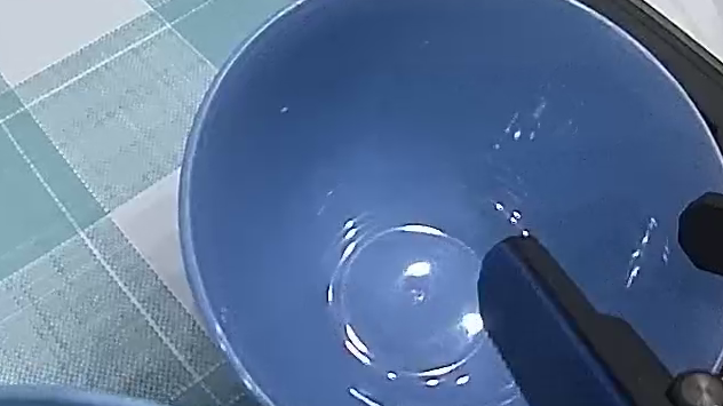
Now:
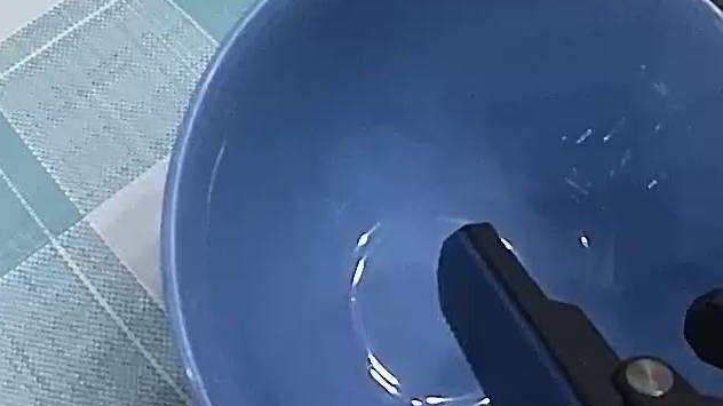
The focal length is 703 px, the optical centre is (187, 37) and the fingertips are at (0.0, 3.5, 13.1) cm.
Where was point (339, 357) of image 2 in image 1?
[320, 332]
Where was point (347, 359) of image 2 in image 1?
[327, 334]
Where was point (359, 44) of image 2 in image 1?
[338, 68]
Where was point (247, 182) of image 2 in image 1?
[245, 185]
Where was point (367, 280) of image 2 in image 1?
[342, 264]
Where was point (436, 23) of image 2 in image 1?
[403, 56]
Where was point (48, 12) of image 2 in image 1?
[83, 47]
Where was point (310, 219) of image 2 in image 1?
[298, 217]
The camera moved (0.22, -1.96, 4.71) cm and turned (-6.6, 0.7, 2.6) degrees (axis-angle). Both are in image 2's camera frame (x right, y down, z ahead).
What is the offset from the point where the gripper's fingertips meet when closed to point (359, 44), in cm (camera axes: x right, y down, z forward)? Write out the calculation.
In image 1: (338, 68)
Lens distortion: small
With the camera's turn undone = (338, 68) rotated by (6.6, -0.7, -2.6) degrees = (329, -20)
Disparity in y = -20 - 44 = -64 px
Pixels from centre = -20 - 37 = -57 px
Depth = (focal length · move down - pixels from centre · move ahead) / disparity = (703 · (-1.96) - (-57) · 4.71) / (-64) = (-1377.88 - (-268.47)) / (-64) = -1109.41 / (-64) = 17.3 cm
Right of the camera = (x - centre x) · depth / focal length = (359 - 187) · 17.3 / 703 = 4.2 cm
Down from the camera = (y - centre y) · depth / focal length = (44 - 37) · 17.3 / 703 = 0.2 cm
Offset = (right, down, depth) - fingertips = (4.2, 0.2, 17.3) - (0.0, 3.5, 13.1) = (4.2, -3.3, 4.2) cm
Would the fingertips close on that exact spot? no
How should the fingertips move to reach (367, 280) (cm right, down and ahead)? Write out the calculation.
In image 1: (342, 264)
Lens distortion: noticeable, but triangulation still works here
With the camera's turn undone = (342, 264) rotated by (6.6, -0.7, -2.6) degrees = (337, 170)
Disparity in y = 170 - 280 = -110 px
Pixels from centre = 170 - 37 = 133 px
Depth = (focal length · move down - pixels from centre · move ahead) / disparity = (703 · (-1.96) - 133 · 4.71) / (-110) = (-1377.88 - 626.43) / (-110) = -2004.31 / (-110) = 18.2 cm
Right of the camera ≈ 5.0 cm
Down from the camera ≈ 6.8 cm
Offset = (right, down, depth) - fingertips = (5.0, 6.8, 18.2) - (0.0, 3.5, 13.1) = (5.0, 3.3, 5.1) cm
Would the fingertips close on that exact spot? no
